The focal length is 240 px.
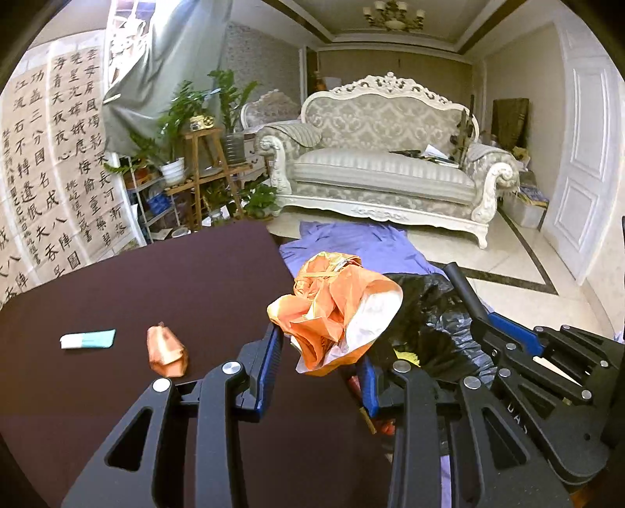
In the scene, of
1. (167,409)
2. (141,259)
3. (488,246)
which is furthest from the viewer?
(488,246)

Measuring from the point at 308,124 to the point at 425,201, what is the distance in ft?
4.20

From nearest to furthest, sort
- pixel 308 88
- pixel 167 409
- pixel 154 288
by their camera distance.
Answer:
pixel 167 409, pixel 154 288, pixel 308 88

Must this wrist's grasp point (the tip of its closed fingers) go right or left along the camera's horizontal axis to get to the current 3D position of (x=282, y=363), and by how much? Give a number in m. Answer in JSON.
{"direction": "left", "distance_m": 0.026}

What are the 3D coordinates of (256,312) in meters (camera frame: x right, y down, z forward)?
(-0.057, 0.047, 0.222)

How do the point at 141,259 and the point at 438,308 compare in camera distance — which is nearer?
the point at 141,259

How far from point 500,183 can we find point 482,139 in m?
2.89

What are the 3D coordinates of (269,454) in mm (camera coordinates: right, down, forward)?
(-30, 123, 116)

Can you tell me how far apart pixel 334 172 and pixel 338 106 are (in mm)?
875

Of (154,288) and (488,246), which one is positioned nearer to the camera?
(154,288)

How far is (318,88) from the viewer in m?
4.09

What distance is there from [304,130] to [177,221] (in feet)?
4.00

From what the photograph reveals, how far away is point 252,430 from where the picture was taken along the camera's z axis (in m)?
0.13

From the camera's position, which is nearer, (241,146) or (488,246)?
(241,146)

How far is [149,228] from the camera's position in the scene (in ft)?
4.23

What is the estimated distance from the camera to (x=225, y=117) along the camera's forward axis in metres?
1.17

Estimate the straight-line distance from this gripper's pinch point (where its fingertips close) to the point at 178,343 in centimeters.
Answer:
12.9

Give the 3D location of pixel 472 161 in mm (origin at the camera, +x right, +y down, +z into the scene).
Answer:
(1086, -704, 1287)

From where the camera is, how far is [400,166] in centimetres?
137.4

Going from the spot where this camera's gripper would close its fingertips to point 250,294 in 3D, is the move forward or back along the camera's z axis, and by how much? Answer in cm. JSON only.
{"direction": "forward", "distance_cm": 11.1}

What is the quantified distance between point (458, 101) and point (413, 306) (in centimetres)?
544.3

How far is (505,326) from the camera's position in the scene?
0.13 metres

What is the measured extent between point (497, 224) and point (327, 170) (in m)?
1.65

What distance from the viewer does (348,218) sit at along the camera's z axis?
1.73m

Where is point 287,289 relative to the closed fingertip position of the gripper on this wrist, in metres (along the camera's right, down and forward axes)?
(-0.029, -0.007, 0.117)

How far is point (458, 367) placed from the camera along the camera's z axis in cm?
27.7

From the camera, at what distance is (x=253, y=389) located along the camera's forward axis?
71 mm
